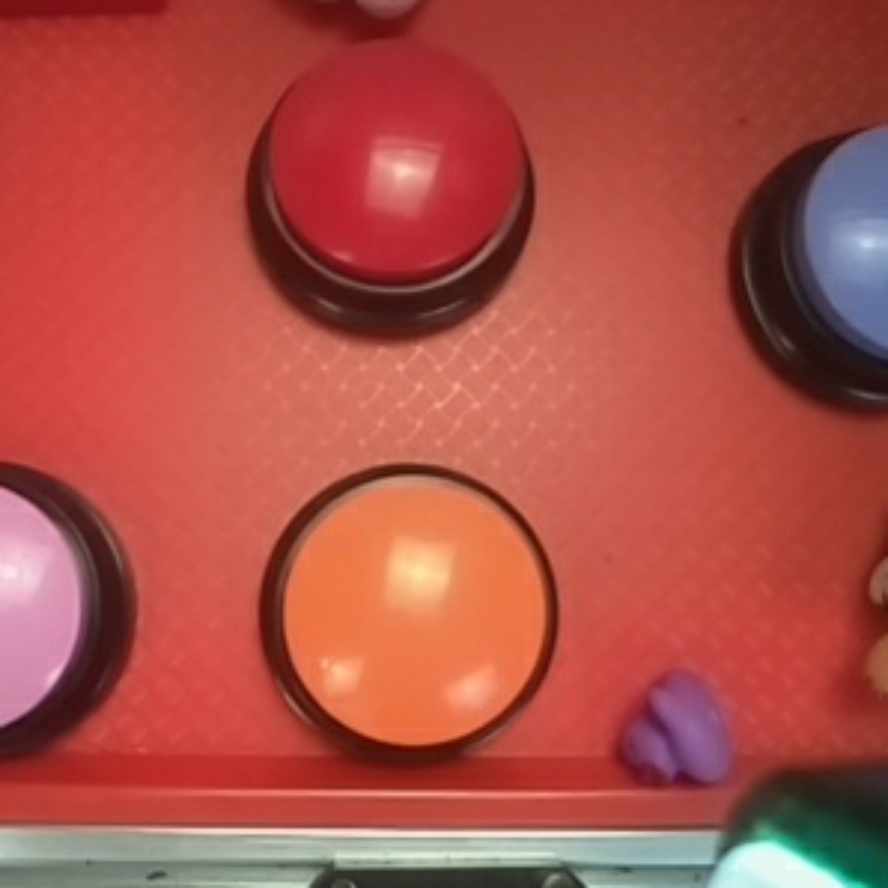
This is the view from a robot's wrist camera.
Q: Give your best guess for how wide the orange button located at (412, 606) is. [metres]
A: 0.078 m.
Q: Find the real distance, not the image one, between the orange button located at (412, 606) and the red button located at (391, 165). [metres]
A: 0.121 m.
Q: Range to the red button located at (391, 165)? [metres]
A: 0.269 m.
